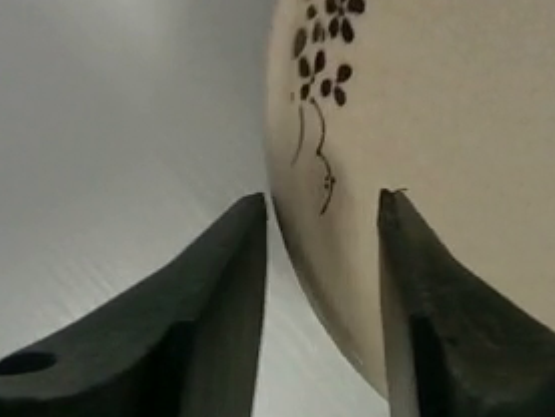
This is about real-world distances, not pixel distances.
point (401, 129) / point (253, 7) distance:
51 mm
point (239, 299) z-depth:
114 mm
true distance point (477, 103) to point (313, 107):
45 mm
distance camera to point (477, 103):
195 mm
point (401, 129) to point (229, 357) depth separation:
85 mm
